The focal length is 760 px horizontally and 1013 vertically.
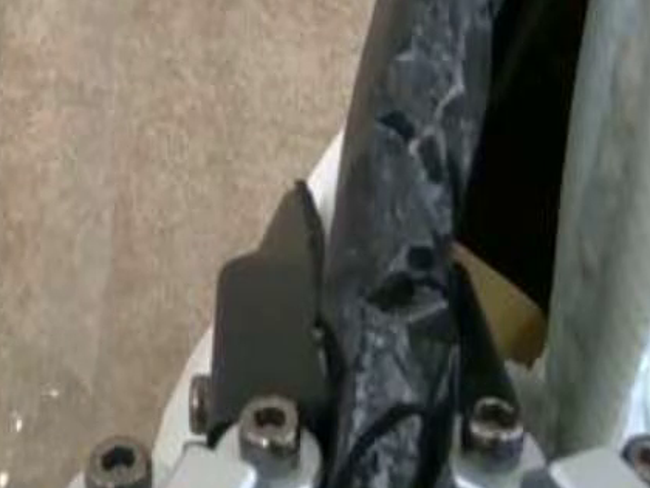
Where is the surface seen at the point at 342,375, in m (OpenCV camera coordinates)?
(0.002, 0.013, 0.101)

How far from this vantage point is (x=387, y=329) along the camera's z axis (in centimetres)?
10.2

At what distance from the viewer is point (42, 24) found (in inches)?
22.94

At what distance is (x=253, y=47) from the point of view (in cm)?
61.8

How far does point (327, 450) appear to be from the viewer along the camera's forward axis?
101 millimetres

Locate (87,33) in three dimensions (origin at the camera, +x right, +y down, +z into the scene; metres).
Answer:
(-0.189, -0.126, 0.588)

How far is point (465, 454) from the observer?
102 mm

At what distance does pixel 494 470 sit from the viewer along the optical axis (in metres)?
0.100

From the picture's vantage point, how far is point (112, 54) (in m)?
0.584

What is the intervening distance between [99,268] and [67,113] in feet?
0.346

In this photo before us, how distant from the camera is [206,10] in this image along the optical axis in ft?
2.049

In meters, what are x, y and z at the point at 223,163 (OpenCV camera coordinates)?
(-0.077, -0.045, 0.565)

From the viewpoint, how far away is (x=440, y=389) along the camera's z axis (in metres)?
0.102
